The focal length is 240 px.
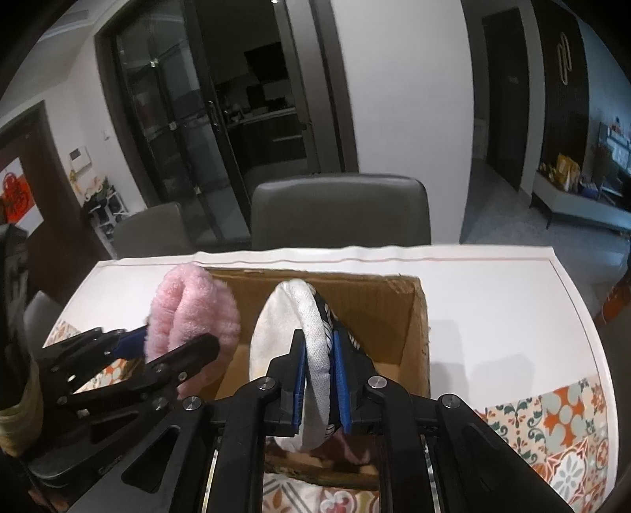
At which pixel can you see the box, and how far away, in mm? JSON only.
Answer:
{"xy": [394, 316], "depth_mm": 202}

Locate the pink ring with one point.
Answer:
(189, 312)

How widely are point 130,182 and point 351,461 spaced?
6.606ft

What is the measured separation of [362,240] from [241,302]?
285 mm

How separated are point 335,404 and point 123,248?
83.6cm

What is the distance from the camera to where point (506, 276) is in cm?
32.3

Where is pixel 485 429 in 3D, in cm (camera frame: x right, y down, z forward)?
(5.1, 4.8, 4.9)

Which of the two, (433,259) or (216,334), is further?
(433,259)

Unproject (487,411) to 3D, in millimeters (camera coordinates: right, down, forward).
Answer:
(193, 160, 194)

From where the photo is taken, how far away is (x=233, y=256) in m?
0.488

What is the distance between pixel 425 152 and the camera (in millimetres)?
975

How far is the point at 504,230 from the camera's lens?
1447 millimetres

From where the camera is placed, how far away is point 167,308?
0.131 meters

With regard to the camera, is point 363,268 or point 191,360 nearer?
point 191,360

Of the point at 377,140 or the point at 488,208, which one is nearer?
the point at 377,140

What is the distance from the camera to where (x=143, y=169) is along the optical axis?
4.325ft

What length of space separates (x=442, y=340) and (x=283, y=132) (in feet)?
10.261

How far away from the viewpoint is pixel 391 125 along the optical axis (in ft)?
3.017

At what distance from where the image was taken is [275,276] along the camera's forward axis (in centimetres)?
20.7
